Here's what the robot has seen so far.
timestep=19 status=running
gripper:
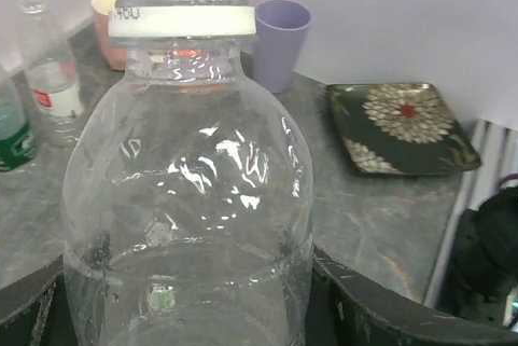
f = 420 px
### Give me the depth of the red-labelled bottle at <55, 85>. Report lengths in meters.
0.530 metres

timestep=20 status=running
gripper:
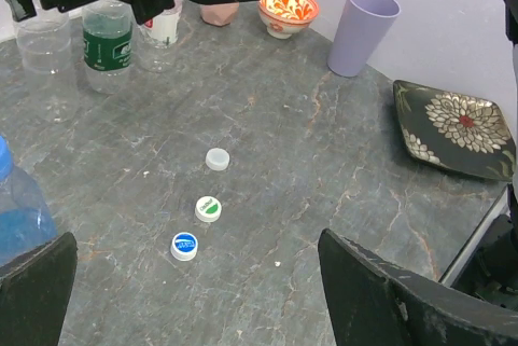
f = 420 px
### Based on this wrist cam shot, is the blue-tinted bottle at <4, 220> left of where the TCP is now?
yes

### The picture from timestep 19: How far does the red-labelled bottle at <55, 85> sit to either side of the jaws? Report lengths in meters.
0.183 metres left

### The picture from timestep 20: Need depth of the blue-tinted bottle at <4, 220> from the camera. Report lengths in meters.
0.296 metres

